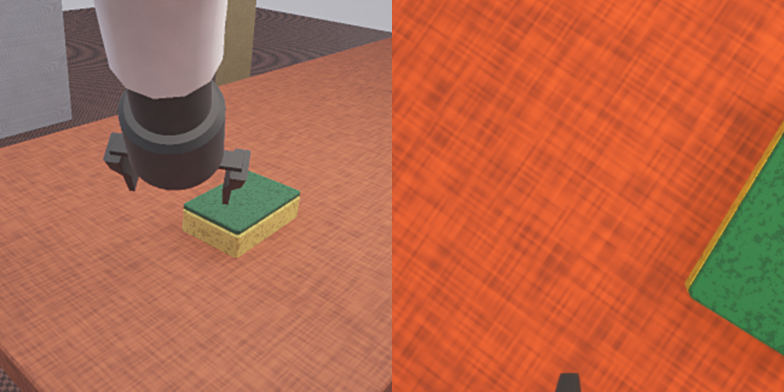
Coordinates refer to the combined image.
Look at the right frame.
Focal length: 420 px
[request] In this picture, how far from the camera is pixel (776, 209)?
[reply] ~166 mm
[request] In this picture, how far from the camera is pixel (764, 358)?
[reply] ~191 mm
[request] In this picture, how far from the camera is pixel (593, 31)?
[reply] ~223 mm
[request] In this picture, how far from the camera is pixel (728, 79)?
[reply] ~208 mm
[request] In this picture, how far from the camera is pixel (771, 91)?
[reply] ~203 mm
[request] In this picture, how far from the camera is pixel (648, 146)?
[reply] ~211 mm
